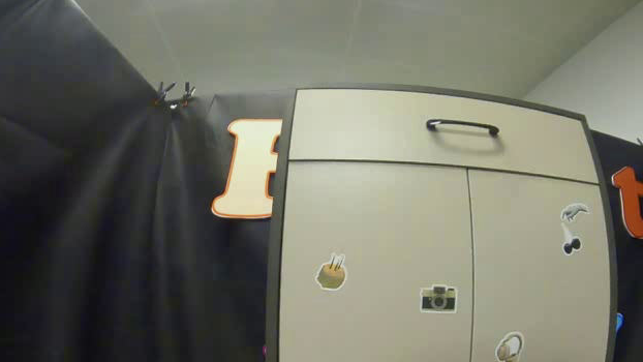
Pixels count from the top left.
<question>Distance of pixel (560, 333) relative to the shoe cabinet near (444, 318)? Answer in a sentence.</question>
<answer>The shoe cabinet near (444, 318) and pixel (560, 333) are 187 mm apart.</answer>
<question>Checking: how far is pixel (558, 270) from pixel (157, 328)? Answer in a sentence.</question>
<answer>The actual distance between pixel (558, 270) and pixel (157, 328) is close to 758 mm.</answer>
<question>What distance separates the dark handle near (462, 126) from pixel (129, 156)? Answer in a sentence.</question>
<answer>The direct distance between the dark handle near (462, 126) and pixel (129, 156) works out to 626 mm.</answer>
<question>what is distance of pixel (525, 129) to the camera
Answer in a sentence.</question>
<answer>Measured from the camera, pixel (525, 129) is 460 mm away.</answer>
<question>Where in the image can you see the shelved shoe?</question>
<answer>I'd need a view that shows the shelved shoe, and this one doesn't.</answer>
